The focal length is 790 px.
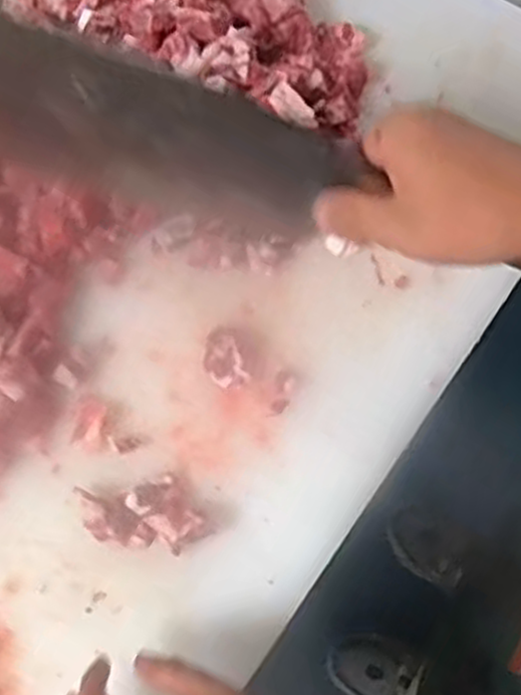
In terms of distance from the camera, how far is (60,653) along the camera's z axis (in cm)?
55.4

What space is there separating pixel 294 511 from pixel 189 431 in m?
0.100

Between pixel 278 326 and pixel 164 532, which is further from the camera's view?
pixel 278 326

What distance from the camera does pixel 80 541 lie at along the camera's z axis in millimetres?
576

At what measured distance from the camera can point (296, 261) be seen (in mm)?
631

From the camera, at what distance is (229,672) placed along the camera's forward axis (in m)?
0.524

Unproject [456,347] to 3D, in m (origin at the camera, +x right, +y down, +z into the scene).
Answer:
(0.148, 0.001, 0.599)

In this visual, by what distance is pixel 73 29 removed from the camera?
0.672 m

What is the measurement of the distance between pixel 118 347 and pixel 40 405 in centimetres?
7.4

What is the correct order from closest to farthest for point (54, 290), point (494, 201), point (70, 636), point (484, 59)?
point (494, 201)
point (70, 636)
point (54, 290)
point (484, 59)

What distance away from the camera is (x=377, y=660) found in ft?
4.058

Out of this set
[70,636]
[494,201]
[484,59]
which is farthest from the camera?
[484,59]

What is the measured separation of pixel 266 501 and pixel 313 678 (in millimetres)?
774

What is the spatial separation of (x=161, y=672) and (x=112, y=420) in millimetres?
195

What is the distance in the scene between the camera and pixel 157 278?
635mm

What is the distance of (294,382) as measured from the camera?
0.602m

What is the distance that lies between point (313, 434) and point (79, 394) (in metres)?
0.181

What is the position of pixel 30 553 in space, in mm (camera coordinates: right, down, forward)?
(-168, 151, 572)

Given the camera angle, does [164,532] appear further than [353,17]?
No

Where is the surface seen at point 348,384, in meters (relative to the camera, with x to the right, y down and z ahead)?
(0.066, 0.029, 0.599)

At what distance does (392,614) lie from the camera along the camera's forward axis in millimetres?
1261

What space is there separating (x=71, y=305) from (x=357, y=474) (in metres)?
0.256

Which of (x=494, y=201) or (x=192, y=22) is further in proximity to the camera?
(x=192, y=22)
